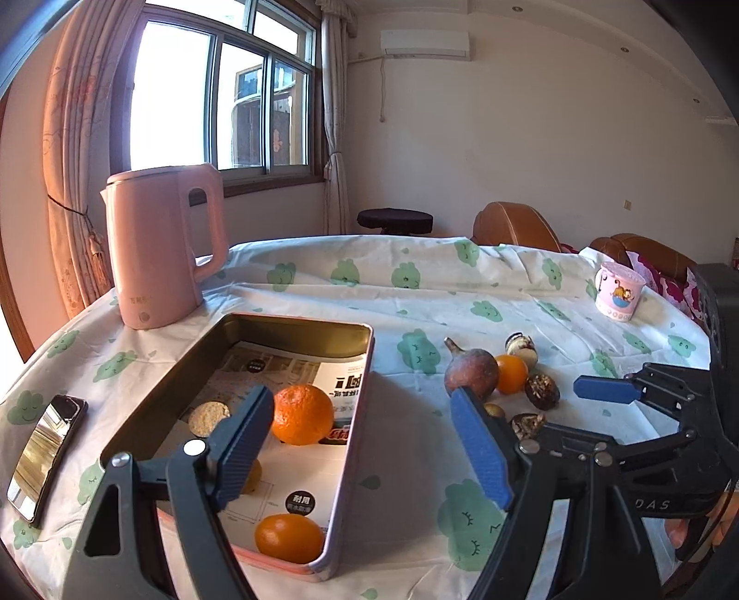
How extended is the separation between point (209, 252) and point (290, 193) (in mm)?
822

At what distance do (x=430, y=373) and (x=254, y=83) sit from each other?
1999 millimetres

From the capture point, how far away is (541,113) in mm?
1627

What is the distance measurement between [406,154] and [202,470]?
2649 mm

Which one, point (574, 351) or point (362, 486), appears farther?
point (574, 351)

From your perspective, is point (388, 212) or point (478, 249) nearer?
point (478, 249)

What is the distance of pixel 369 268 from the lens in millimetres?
427

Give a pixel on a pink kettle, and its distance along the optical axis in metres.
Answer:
(162, 245), 0.293 metres

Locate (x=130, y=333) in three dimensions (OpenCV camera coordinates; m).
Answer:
(-0.322, 0.025, 0.296)

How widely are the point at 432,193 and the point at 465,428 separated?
256.8 cm

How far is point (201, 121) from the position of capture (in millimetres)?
1013

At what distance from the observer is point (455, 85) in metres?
1.759

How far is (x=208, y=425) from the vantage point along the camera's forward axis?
0.518ft

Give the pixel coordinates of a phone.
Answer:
(44, 457)

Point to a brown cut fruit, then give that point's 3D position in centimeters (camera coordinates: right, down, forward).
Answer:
(208, 418), at (-10.4, 7.0, 16.3)

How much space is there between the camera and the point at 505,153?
6.358ft

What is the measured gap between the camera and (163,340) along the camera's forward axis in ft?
0.950

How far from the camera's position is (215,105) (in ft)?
3.296

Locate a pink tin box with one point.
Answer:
(351, 416)

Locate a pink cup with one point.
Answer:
(619, 291)

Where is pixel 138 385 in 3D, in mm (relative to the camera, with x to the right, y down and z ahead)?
(-230, 72, 218)

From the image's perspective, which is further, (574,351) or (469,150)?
(469,150)
